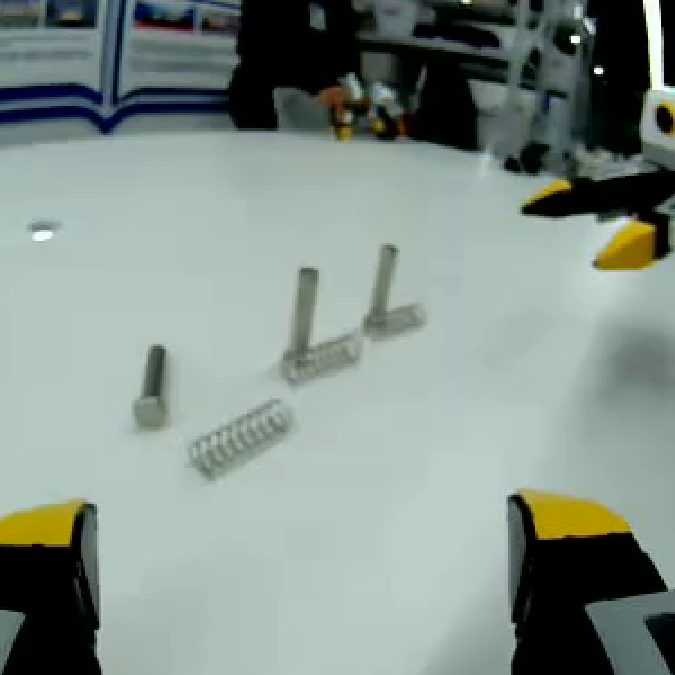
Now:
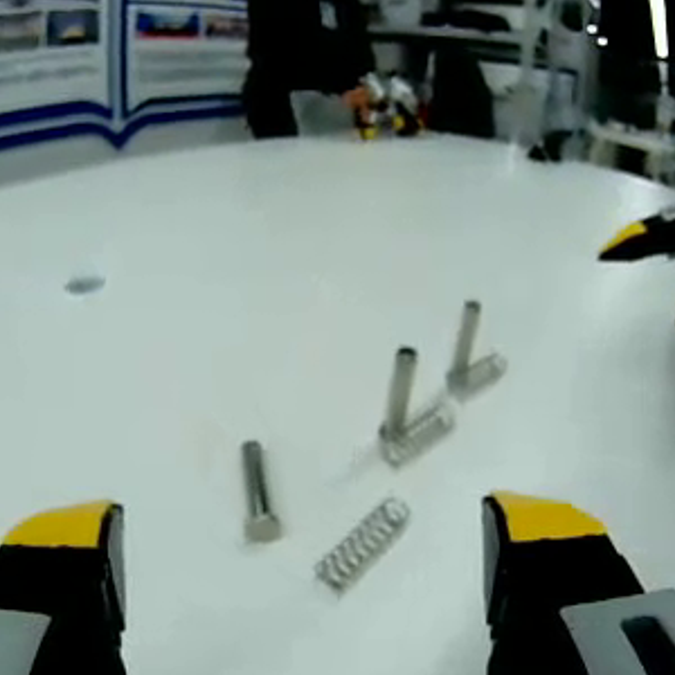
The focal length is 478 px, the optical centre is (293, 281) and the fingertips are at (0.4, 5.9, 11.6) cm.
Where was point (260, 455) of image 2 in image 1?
[163, 357]
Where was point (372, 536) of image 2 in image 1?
[251, 433]
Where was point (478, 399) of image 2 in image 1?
[393, 341]
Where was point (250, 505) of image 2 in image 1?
[142, 391]
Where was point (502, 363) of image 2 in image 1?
[424, 313]
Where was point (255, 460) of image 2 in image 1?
[157, 360]
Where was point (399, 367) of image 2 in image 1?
[300, 288]
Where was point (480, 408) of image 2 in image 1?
[394, 348]
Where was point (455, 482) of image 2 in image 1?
[353, 406]
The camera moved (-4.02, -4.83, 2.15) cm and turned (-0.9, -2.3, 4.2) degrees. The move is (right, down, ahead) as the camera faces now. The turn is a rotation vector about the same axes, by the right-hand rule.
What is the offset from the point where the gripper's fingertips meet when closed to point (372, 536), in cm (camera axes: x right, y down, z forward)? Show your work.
In image 1: (251, 433)
Lens distortion: too large to triangulate
Estimated depth: about 19.8 cm
Right of the camera: about 3.6 cm
Down from the camera: about 11.9 cm
From the fingertips = (right, down, depth) - fingertips = (3.6, 11.9, 19.8) - (0.4, 5.9, 11.6) = (3.2, 6.0, 8.2) cm
Would the fingertips close on that exact spot? no
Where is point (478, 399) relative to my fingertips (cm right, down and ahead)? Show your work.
In image 1: (393, 341)
Lens distortion: too large to triangulate
Estimated depth: about 29.2 cm
Right of the camera: about 12.1 cm
Down from the camera: about 7.8 cm
From the fingertips = (right, down, depth) - fingertips = (12.1, 7.8, 29.2) - (0.4, 5.9, 11.6) = (11.7, 1.9, 17.6) cm
Would the fingertips close on that exact spot? no
